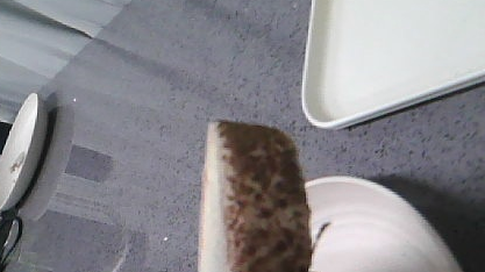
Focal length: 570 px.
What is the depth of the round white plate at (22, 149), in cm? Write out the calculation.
Physical size ≈ 19.6 cm
Opposite edges: (0, 210), (41, 99)
Apparent size = √((41 − 0)² + (210 − 99)²) = 118 px
Depth = focal length × physical size ÷ apparent size = 570 × 19.6 ÷ 118 = 94.7 cm
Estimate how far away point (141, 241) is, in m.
0.520
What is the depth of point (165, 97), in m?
0.583
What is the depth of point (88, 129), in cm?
77.8
